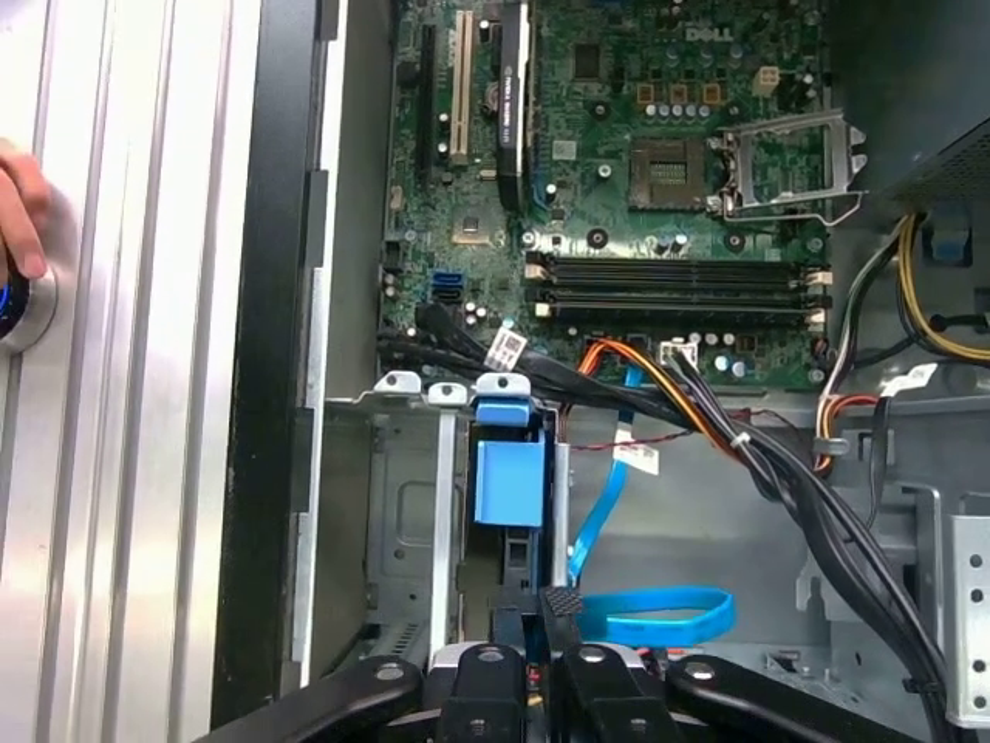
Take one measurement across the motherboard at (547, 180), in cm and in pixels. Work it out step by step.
True size ≈ 23.7 cm
Opposite edges: (391, 171), (831, 198)
Size in pixels = sqrt((831 - 391)^2 + (198 - 171)^2) = 441 px
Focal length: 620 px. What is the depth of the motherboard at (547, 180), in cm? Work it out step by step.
Distance = focal length * true size / size in pixels = 620 * 23.7 / 441 = 33.3 cm
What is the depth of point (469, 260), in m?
0.345
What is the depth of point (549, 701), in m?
0.120
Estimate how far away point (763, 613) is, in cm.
33.7
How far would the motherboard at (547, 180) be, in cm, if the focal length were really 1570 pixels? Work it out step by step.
Distance = focal length * true size / size in pixels = 1570 * 23.7 / 441 = 84.4 cm
